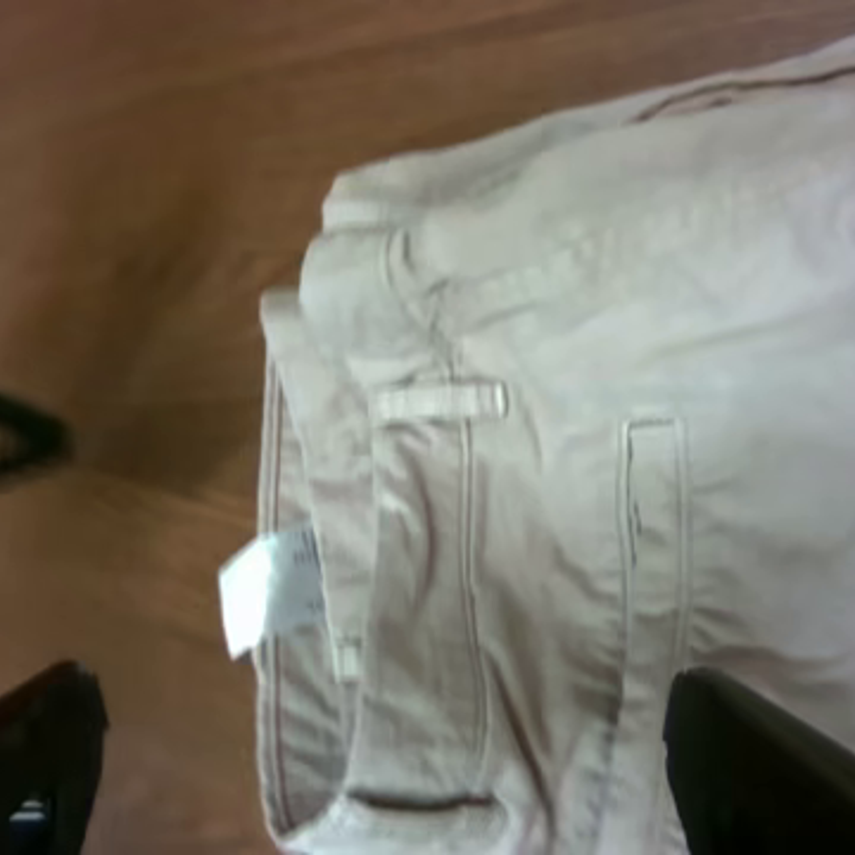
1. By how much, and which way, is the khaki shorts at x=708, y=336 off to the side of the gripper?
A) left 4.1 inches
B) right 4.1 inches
B
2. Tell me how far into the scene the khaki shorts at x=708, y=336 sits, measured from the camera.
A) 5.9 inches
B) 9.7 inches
B
